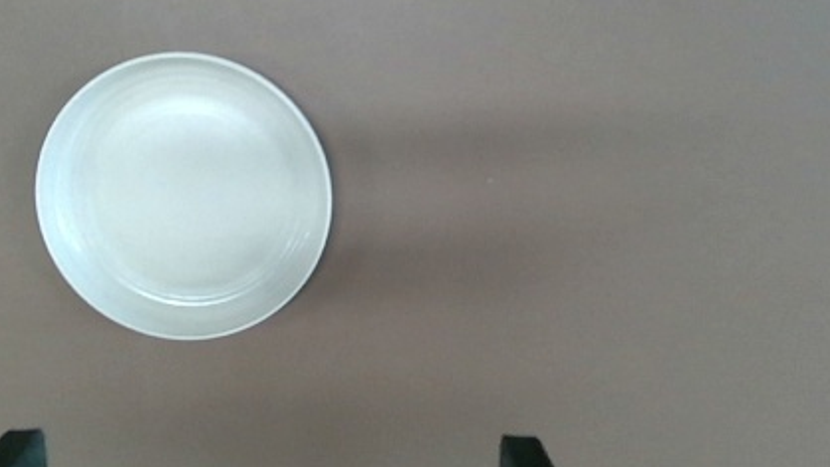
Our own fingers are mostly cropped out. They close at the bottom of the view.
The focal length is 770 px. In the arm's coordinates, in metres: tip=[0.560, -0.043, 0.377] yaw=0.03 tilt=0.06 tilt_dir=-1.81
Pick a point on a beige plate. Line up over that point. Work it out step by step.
Beige plate: at (181, 197)
Going straight down, the gripper lands at: (317, 170)
Error right in the image: about -0.095 m
Error up in the image: about -0.021 m
Image right, in the arm's axes = (cos(yaw), sin(yaw)) = (cos(0.03), sin(0.03)) = (1.000, 0.030)
Image up, in the arm's axes = (-sin(yaw), cos(yaw)) = (-0.030, 1.000)
Move = error right * image right + error up * image up = -0.095 * (1.000, 0.030) + (-0.021) * (-0.030, 1.000) = (-0.094, -0.024) m
New position = tip + move = (0.560, -0.043) + (-0.094, -0.024) = (0.466, -0.067) m
Distance to move = sqrt((-0.094)^2 + (-0.024)^2) = 0.097 m
Lined up before the move (within 0.02 m)? 0.097 >= 0.02, so no
